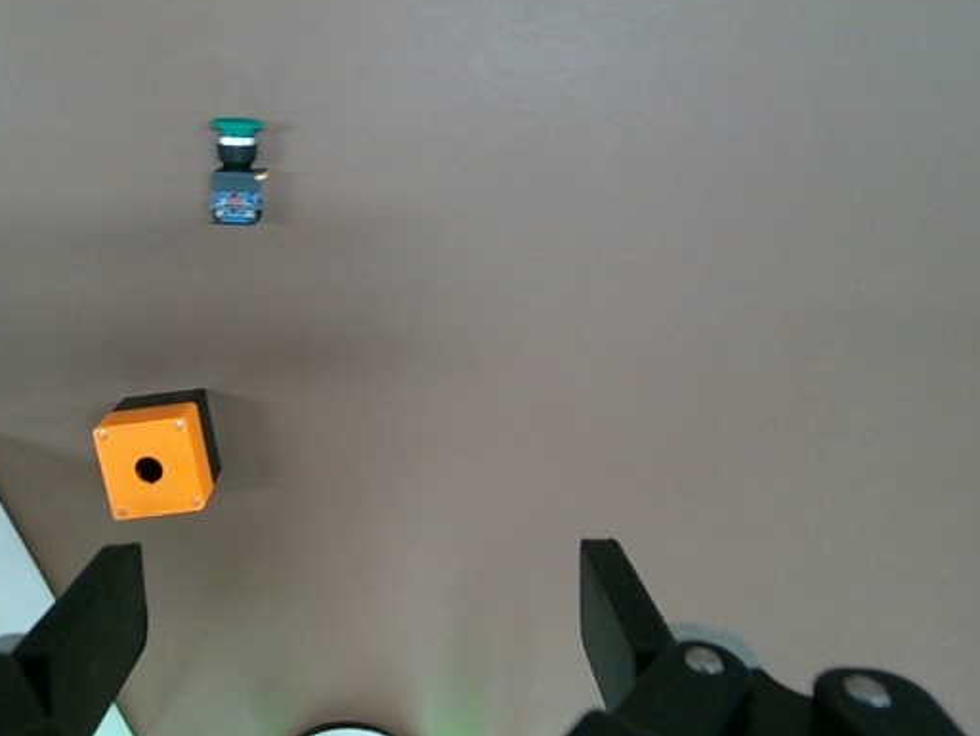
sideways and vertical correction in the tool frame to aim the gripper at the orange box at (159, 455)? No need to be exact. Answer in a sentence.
To line the gripper up with the orange box at (159, 455) in its own frame, it should move 178 millimetres left and 119 millimetres down.

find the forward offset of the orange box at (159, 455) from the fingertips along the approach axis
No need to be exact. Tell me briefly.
The orange box: 391 millimetres.

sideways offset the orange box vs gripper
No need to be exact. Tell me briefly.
178 millimetres left to line up with the orange box.

